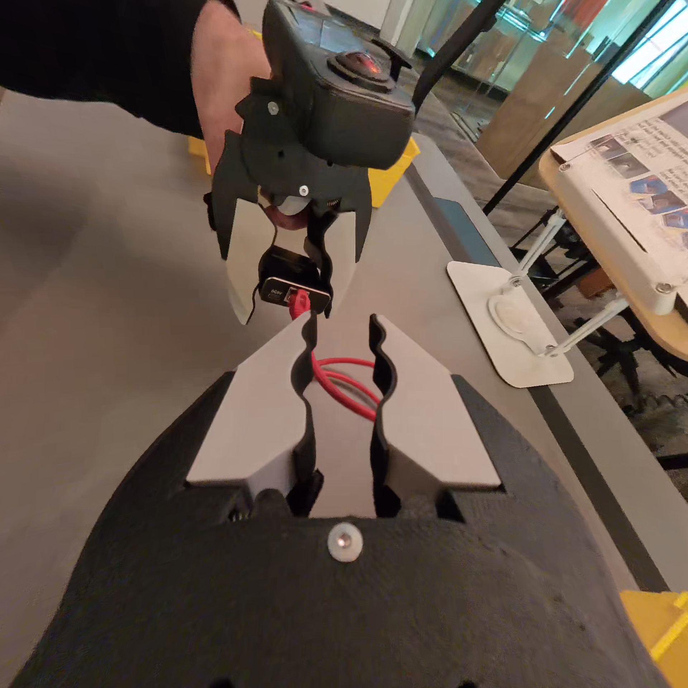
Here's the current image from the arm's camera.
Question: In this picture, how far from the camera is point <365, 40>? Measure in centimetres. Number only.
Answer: 376.8

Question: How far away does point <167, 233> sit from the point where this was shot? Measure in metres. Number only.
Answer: 0.312

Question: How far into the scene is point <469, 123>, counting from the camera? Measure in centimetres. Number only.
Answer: 354.9

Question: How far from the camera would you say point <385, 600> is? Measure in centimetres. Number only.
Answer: 4.3

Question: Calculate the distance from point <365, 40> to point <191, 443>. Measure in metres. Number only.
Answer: 5.448

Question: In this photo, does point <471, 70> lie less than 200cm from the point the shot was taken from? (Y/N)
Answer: N

